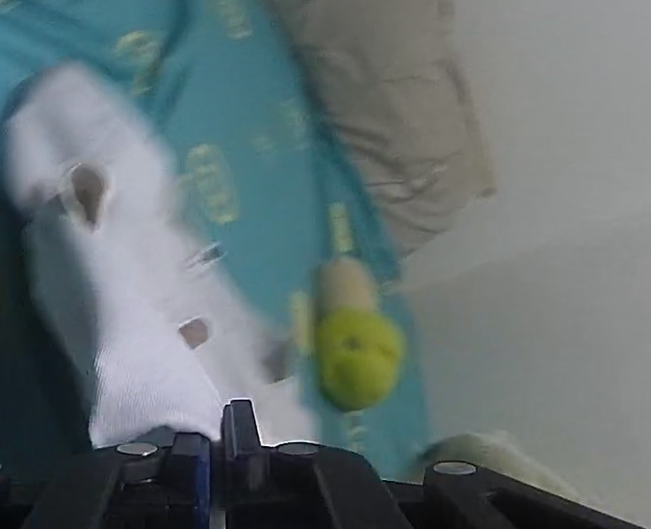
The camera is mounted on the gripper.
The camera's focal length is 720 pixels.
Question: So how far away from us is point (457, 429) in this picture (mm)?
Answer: 1381 mm

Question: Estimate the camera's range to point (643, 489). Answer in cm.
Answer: 110.5 cm

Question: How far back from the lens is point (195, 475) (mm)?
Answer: 108 mm

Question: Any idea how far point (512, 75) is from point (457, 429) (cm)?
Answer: 71.1 cm

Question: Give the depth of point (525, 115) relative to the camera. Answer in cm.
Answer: 144.4 cm

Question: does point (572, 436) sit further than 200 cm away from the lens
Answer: no

